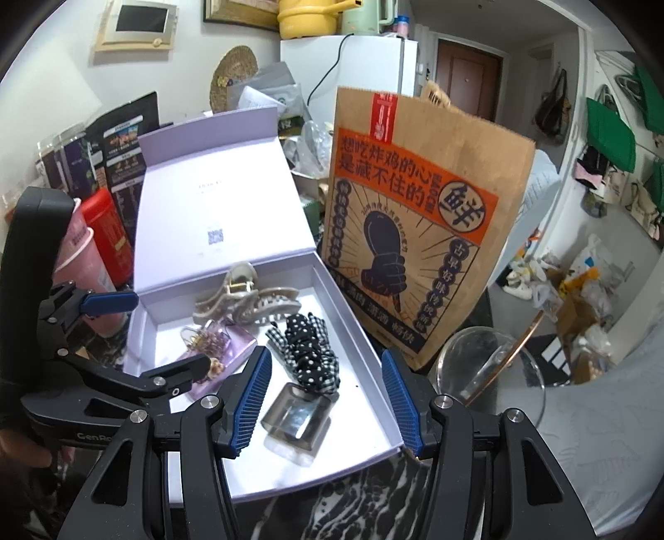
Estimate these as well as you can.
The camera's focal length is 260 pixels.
In a smallest-to-largest lineup, would putting the brown paper bag at (427,184) after the black polka-dot scrunchie be a mistake?
no
Suppose the brown paper bag at (427,184) gets the label 'larger item' and the black polka-dot scrunchie gets 'smaller item'. Is that labeling mistaken?
no
